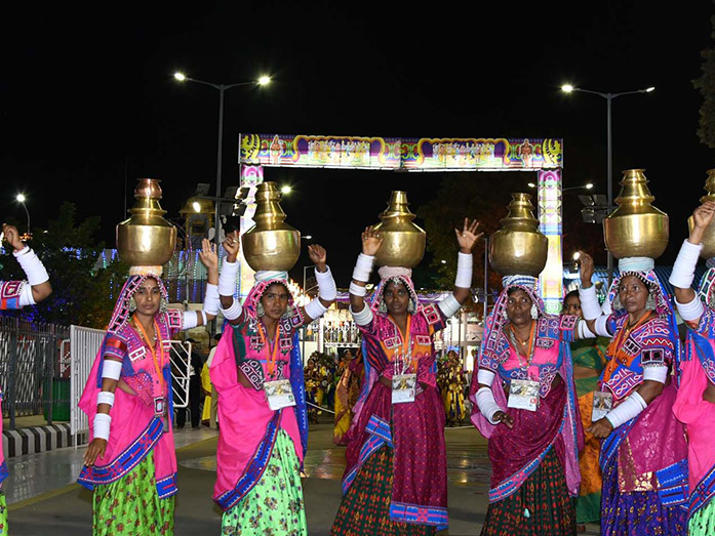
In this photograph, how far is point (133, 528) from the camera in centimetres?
821

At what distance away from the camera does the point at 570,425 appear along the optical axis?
335 inches

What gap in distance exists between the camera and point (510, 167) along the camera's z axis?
35.5m

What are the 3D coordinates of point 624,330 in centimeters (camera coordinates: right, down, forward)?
(158, 37, 794)

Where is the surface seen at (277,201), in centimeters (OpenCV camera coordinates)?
(-53, -44, 893)

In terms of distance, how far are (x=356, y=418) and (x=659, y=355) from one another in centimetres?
215

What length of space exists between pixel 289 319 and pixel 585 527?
11.0 ft

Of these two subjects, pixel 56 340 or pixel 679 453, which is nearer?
pixel 679 453

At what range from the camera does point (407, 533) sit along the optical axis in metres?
8.46

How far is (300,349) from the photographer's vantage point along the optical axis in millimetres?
9204

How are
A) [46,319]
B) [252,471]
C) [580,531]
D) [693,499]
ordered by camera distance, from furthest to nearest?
[46,319]
[580,531]
[252,471]
[693,499]

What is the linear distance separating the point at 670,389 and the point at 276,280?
2.66 metres

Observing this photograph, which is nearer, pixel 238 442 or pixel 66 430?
pixel 238 442

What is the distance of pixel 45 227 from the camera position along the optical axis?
121 feet

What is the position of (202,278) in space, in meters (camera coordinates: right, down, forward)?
(-5.28, 0.35, 45.46)

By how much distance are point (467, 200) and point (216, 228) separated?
24.5 meters

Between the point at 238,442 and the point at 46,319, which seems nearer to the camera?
the point at 238,442

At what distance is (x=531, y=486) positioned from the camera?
8409 mm

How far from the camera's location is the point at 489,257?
30.5ft

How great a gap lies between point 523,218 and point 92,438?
10.3 feet

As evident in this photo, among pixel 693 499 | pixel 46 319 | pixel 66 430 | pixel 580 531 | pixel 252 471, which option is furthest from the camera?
pixel 46 319

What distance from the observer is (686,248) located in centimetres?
737

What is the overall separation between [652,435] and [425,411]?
1.64 meters
